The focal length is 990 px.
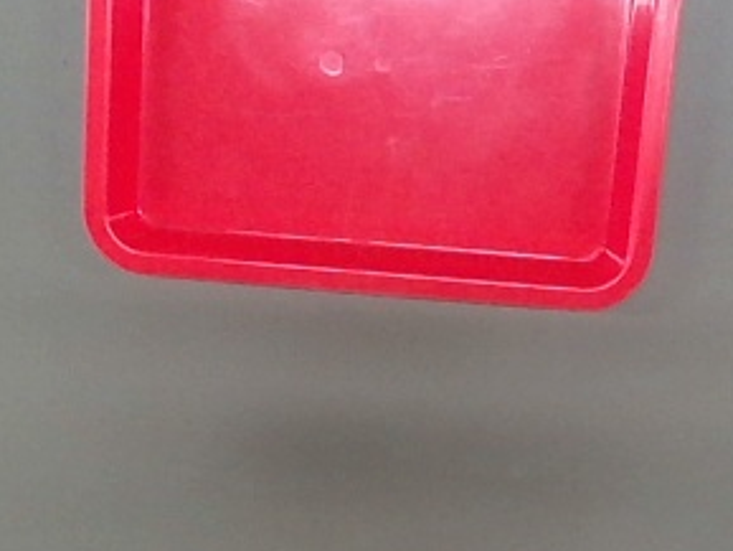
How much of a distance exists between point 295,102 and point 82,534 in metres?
0.31

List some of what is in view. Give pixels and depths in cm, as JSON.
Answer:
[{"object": "red tray", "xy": [123, 62], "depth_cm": 57.8}]

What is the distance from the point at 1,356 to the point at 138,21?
8.95 inches

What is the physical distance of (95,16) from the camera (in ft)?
1.85

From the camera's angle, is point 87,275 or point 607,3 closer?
point 607,3

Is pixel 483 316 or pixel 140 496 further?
pixel 140 496

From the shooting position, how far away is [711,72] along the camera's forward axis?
567 millimetres

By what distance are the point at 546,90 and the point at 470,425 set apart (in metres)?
0.21

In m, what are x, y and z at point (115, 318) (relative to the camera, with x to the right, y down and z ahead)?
(-0.155, 0.026, 0.624)

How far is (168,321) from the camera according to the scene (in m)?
0.62

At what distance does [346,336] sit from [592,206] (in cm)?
17.1

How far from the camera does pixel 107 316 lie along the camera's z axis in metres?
0.62

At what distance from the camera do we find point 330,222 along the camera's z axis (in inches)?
23.66

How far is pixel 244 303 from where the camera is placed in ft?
2.02

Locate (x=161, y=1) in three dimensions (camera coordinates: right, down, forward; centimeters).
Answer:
(-12.0, -16.2, 58.4)

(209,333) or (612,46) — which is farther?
(209,333)

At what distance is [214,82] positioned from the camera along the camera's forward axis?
591 millimetres

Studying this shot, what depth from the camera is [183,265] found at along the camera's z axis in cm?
59.0
